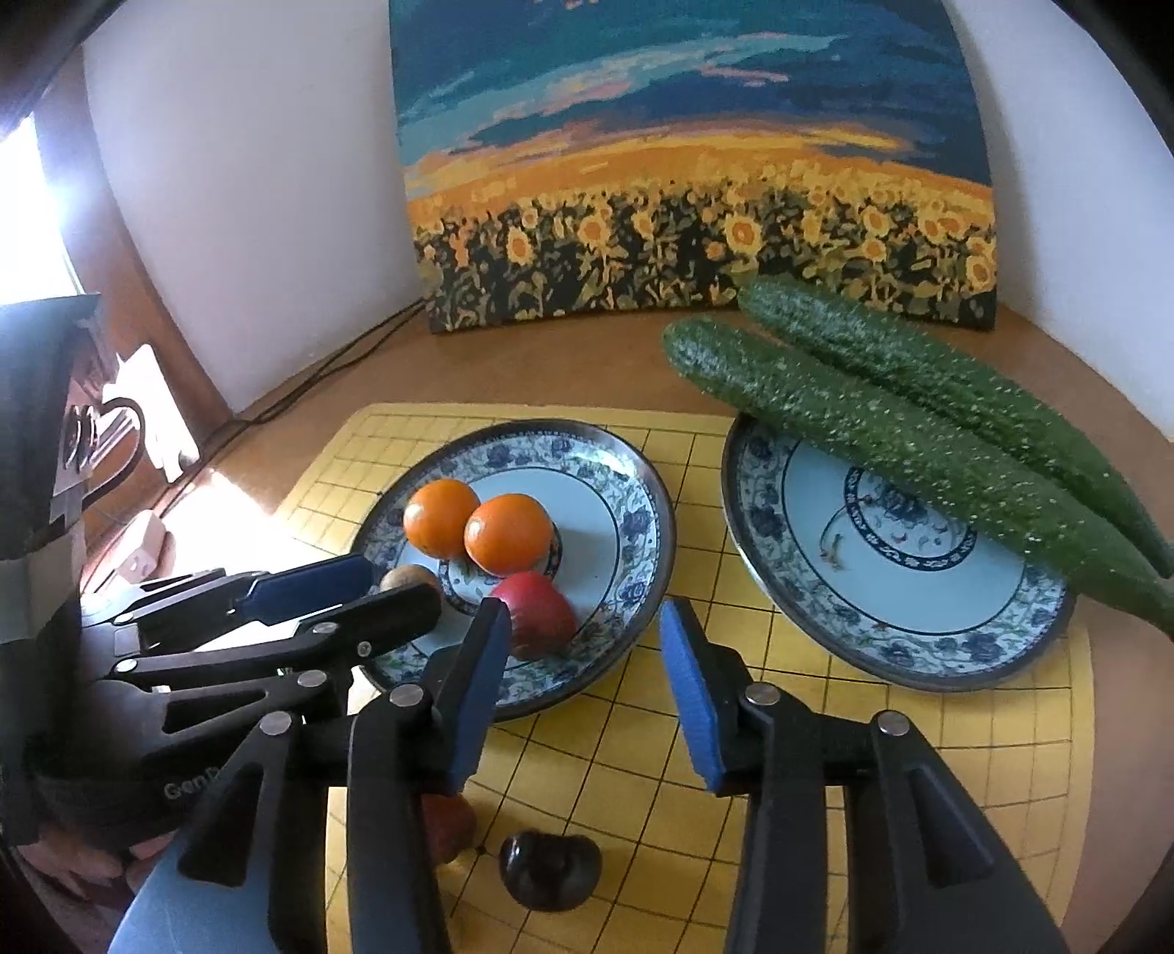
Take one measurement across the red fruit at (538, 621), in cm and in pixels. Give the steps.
Actual size ≈ 2.9 cm
Opposite edges: (520, 572), (550, 652)
Size in pixels = √((550 - 520)² + (652 - 572)²) = 85 px
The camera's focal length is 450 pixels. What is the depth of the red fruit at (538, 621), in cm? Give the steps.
Distance from the camera = focal length · actual size / size in pixels = 450 · 2.9 / 85 = 15.4 cm
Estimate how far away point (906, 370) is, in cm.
15.3
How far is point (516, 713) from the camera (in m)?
0.13
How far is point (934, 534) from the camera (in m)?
0.14
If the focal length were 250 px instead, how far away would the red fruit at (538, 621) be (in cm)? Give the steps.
Distance from the camera = focal length · actual size / size in pixels = 250 · 2.9 / 85 = 8.5 cm
